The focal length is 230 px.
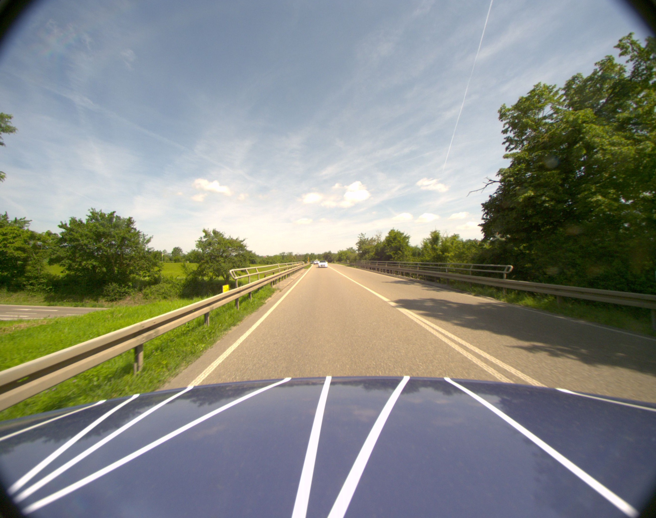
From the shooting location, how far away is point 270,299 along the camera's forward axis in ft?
31.6

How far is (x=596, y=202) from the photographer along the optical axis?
7.53 meters

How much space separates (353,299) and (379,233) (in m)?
34.7

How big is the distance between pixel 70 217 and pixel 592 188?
154 feet

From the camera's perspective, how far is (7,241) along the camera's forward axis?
2871cm

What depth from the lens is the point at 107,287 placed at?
31.0 m

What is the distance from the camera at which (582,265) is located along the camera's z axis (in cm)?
789

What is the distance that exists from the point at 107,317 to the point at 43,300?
118 ft

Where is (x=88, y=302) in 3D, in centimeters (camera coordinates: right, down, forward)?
(-3161, 531, 3029)

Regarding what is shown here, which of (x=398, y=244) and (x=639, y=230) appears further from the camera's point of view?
(x=398, y=244)

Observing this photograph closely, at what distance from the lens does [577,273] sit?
8750 millimetres

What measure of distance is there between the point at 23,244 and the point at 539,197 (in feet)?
169

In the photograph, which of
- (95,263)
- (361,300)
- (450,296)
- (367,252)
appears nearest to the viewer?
(361,300)

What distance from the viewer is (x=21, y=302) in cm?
2911

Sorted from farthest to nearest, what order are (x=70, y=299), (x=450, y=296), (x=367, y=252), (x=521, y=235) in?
(x=367, y=252), (x=70, y=299), (x=521, y=235), (x=450, y=296)

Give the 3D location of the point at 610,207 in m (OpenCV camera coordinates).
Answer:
(8.58, -1.64, 7.04)

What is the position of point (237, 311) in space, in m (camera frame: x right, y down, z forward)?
(-2.88, 1.54, 7.18)

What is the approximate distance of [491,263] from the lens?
42.8 feet

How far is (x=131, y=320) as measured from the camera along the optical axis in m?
7.65

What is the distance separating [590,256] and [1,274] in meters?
60.6

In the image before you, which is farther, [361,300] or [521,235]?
[521,235]

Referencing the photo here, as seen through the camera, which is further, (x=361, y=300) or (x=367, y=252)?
(x=367, y=252)

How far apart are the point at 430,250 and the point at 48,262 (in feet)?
164
